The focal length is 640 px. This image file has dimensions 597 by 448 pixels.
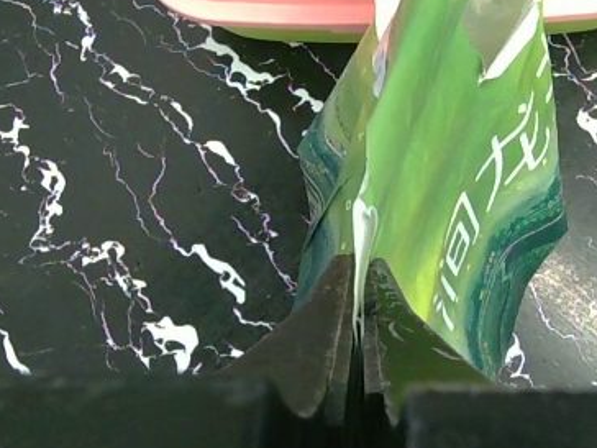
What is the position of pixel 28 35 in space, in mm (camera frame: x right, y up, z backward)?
(-206, 145, -504)

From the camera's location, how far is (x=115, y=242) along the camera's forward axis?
18.11 inches

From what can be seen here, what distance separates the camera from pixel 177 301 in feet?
1.45

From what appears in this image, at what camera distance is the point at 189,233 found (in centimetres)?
44.9

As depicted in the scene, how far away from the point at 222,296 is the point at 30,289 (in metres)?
0.14

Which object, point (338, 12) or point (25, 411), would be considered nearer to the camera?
point (25, 411)

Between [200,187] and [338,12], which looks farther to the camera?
[200,187]

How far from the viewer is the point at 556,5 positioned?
1.095 feet

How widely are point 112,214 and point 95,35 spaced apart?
0.14m

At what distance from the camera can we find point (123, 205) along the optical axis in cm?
46.3

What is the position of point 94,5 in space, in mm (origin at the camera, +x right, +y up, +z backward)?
(-155, 167, -496)

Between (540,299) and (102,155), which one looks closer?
(540,299)

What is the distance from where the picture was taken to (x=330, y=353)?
3.52 inches

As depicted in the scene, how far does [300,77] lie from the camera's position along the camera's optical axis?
1.479 feet

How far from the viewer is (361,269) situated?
132 mm

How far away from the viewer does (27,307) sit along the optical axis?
466 millimetres

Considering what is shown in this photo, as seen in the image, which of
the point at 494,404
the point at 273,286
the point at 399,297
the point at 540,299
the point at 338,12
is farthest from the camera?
the point at 273,286

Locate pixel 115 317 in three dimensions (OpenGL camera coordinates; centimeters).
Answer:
(-12.2, -6.3, -45.1)

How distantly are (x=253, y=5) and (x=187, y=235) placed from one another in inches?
6.42

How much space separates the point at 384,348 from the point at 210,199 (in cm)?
36.8

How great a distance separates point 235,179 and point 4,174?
175mm

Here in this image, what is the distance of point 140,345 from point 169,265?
5.6cm

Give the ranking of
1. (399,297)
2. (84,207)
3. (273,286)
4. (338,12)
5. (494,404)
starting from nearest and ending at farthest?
(494,404) → (399,297) → (338,12) → (273,286) → (84,207)
